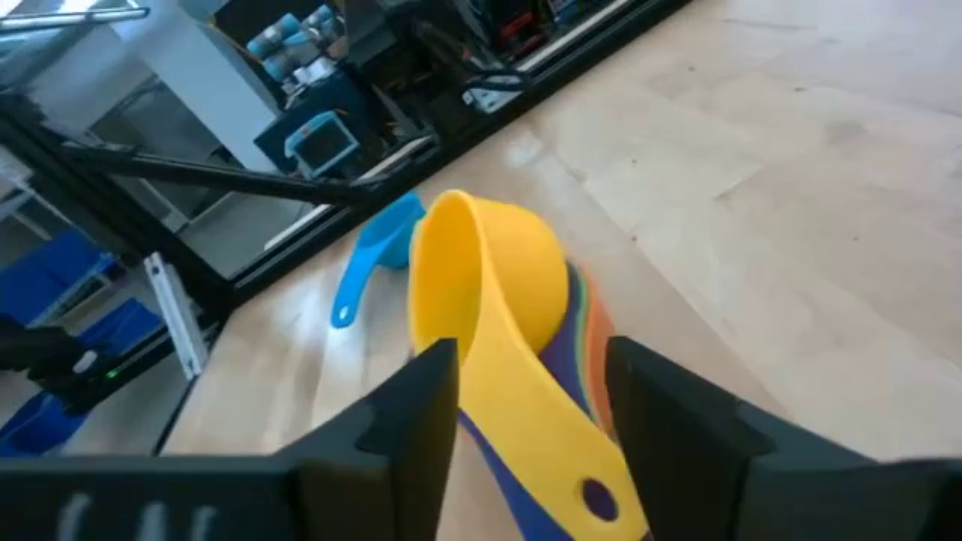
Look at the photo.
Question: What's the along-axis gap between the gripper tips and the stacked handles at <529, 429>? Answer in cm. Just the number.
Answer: 0.6

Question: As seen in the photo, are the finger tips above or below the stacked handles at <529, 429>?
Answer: above

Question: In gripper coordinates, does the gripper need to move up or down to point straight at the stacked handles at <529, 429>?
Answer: down

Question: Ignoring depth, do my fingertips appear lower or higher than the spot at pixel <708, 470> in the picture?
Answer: higher

